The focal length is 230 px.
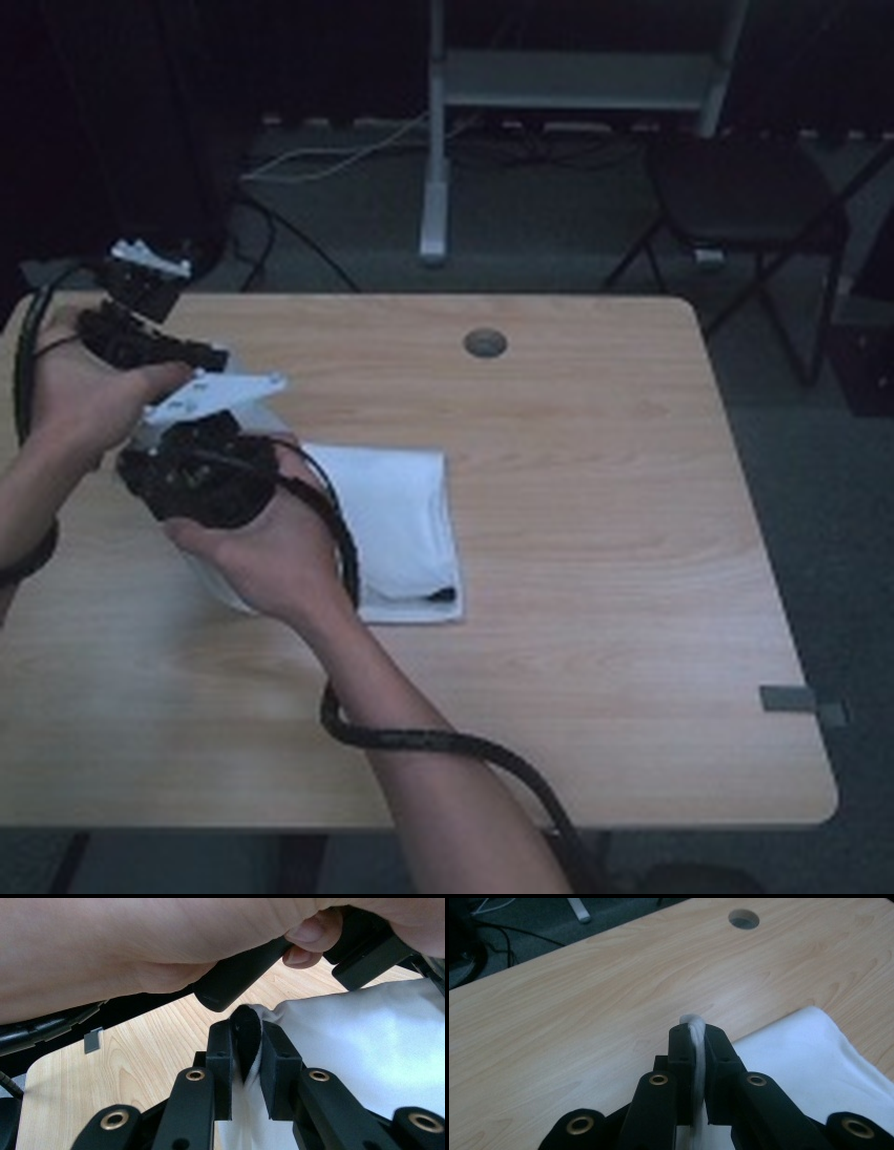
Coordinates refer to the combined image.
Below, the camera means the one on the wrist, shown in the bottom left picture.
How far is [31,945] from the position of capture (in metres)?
0.046

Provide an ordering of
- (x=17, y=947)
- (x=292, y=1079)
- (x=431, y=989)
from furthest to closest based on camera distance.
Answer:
1. (x=431, y=989)
2. (x=292, y=1079)
3. (x=17, y=947)

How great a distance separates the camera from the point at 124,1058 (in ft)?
1.039

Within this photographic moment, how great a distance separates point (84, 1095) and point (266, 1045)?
0.877 feet

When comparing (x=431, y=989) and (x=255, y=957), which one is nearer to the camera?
(x=255, y=957)

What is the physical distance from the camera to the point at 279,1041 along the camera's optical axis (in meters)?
0.104

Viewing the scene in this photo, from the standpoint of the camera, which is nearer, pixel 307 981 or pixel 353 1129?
pixel 353 1129

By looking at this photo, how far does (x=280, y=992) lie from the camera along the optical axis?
15.10 inches

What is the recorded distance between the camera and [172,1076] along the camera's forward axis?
0.284 meters

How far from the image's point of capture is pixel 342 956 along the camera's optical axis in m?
0.085

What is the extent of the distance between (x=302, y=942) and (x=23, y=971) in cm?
7.3

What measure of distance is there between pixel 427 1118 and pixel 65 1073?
371mm

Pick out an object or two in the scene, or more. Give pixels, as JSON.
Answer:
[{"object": "white cloth", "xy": [368, 1044]}]

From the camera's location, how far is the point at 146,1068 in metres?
0.299

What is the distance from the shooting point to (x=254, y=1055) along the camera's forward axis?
0.381ft

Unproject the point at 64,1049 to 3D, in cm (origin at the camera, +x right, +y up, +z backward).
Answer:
(-24.1, -4.0, -34.7)

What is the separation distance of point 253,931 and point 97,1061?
0.339 m

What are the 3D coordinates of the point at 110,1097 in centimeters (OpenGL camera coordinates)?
(-13.4, -8.8, -27.4)
